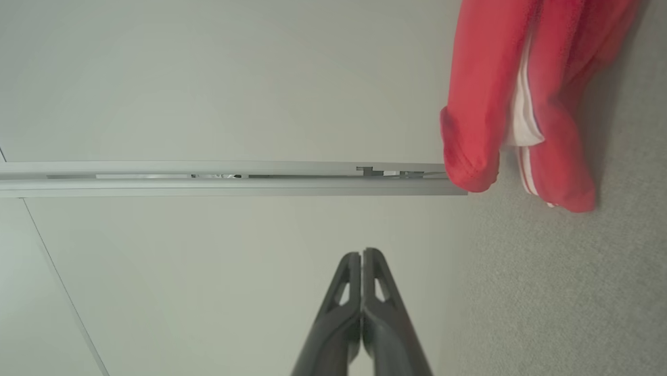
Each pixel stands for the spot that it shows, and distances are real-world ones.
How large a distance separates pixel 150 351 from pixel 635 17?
3.542ft

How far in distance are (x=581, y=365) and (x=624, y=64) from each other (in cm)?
16.7

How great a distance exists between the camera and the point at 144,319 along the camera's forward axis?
83.9cm

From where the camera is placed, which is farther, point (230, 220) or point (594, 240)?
point (230, 220)

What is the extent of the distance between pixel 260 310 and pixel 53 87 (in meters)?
0.63

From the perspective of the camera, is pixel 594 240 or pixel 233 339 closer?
pixel 594 240

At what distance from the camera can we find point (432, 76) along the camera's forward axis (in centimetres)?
63.9

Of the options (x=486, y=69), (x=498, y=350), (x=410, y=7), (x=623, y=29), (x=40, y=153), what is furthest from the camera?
(x=40, y=153)

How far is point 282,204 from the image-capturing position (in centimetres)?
73.6

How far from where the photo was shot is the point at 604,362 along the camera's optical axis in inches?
6.07

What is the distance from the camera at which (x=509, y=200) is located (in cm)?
27.2

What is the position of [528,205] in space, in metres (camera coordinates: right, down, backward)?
(0.146, 0.013, -0.240)

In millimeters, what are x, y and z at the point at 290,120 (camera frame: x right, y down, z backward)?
(-83, -131, -686)

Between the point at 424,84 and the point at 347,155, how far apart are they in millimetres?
198

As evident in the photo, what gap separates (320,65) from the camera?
65.4 cm

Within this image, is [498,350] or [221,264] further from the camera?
[221,264]

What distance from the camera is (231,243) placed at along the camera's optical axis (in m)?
0.77

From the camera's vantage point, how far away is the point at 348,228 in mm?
739

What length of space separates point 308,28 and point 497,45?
19.69 inches

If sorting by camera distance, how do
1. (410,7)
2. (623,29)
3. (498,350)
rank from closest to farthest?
1. (623,29)
2. (498,350)
3. (410,7)

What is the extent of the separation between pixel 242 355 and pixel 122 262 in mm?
369

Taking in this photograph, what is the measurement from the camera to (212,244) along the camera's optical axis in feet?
2.54

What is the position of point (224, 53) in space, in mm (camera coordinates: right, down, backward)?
(-198, -245, -663)
